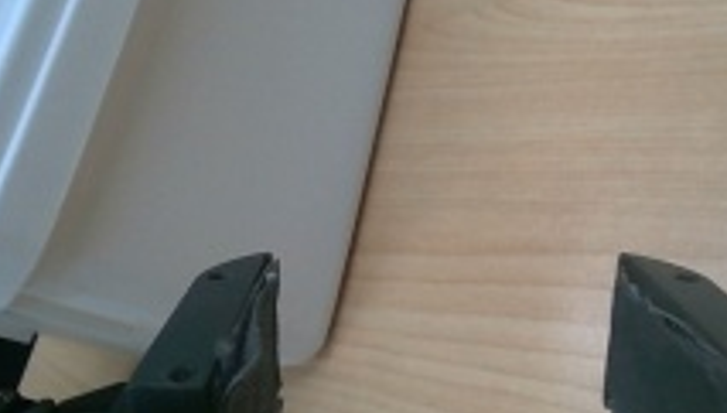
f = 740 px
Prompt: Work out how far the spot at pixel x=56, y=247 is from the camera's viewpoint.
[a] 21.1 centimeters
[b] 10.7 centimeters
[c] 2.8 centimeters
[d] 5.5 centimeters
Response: [a] 21.1 centimeters

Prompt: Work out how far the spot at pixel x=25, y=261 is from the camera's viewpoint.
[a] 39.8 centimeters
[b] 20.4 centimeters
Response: [b] 20.4 centimeters

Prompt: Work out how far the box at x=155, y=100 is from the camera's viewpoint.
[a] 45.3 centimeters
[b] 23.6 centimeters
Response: [b] 23.6 centimeters

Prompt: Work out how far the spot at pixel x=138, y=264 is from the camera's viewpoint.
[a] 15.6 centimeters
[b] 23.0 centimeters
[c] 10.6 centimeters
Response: [b] 23.0 centimeters

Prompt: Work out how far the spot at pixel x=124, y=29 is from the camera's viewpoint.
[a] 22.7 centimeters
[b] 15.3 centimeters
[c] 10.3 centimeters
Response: [a] 22.7 centimeters

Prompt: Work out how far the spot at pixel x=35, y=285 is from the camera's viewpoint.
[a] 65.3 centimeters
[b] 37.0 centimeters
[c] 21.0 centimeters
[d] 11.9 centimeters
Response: [c] 21.0 centimeters

